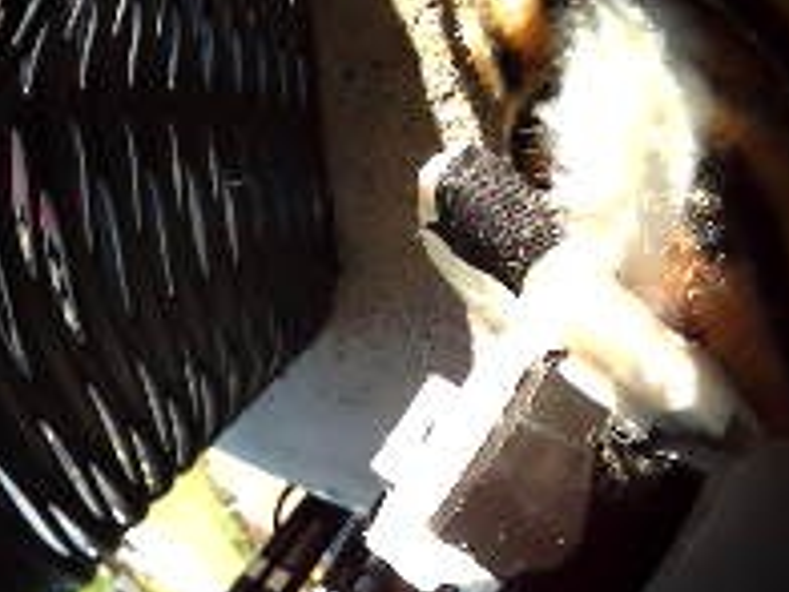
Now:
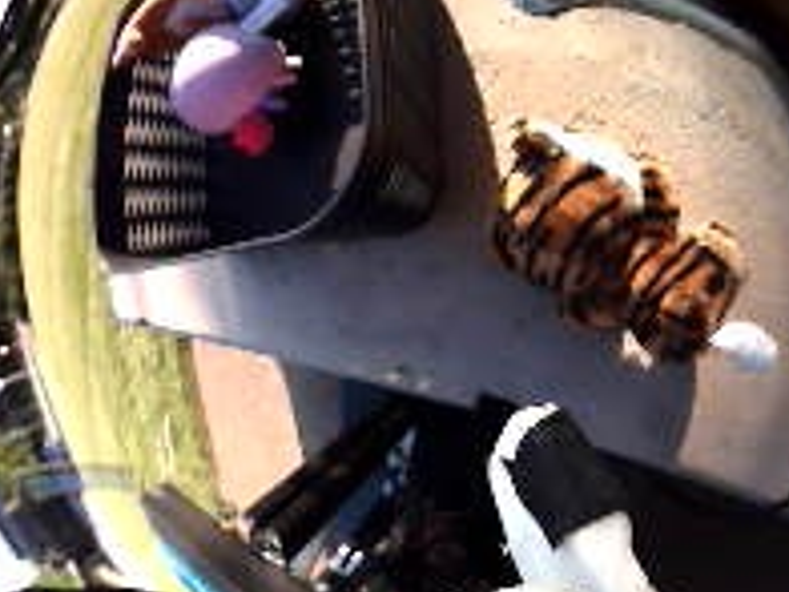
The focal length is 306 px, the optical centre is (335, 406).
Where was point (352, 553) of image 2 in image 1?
out of view
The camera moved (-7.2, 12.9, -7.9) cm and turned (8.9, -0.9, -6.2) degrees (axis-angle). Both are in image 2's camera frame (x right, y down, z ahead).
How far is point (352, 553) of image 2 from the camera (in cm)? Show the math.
Same point in image 1: out of view, so can't triangulate
Depth by eye ≈ 47.7 cm
